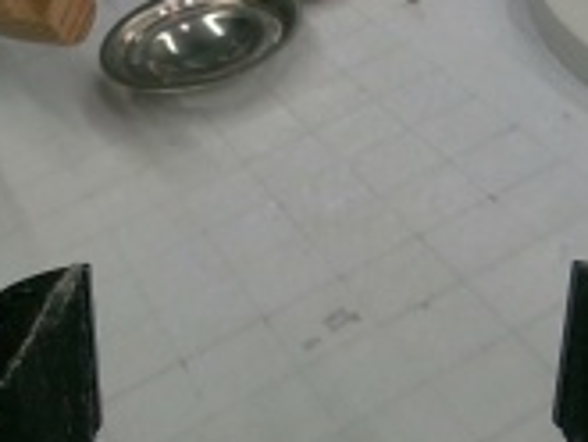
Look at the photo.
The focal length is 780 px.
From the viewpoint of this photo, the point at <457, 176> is 22.2 cm away.
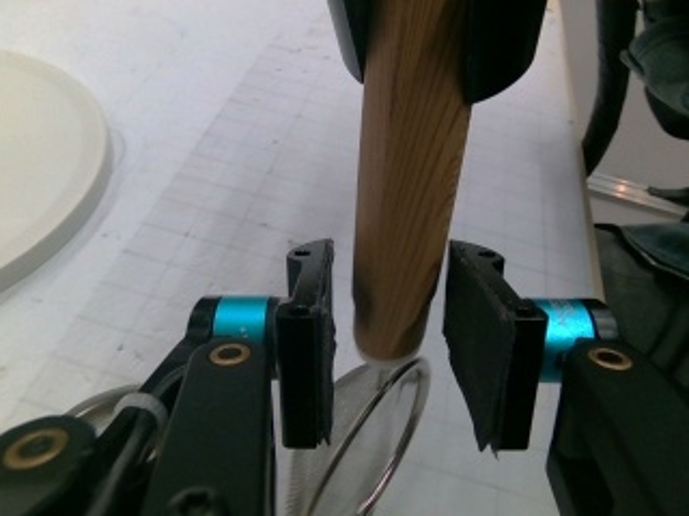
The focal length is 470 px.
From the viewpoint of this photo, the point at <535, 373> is 7.2 cm away.
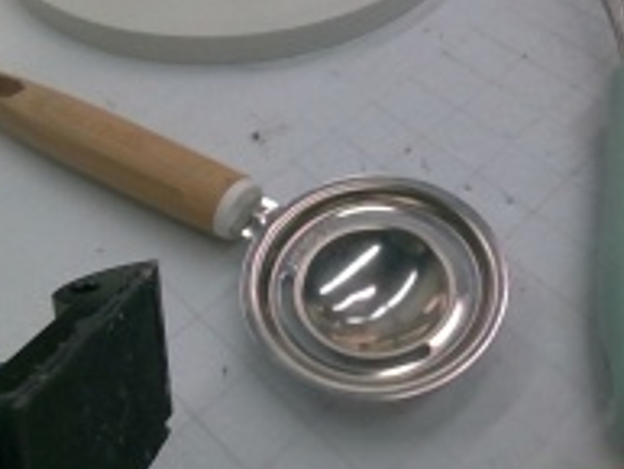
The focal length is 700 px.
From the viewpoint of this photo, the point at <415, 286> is 19.4 cm away.
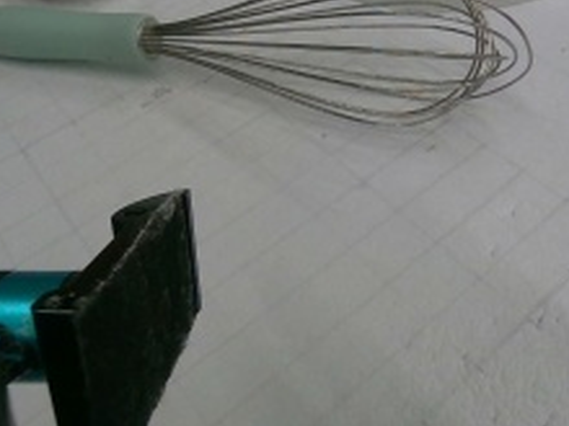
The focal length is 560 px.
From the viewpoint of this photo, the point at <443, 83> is 24.1 cm away.
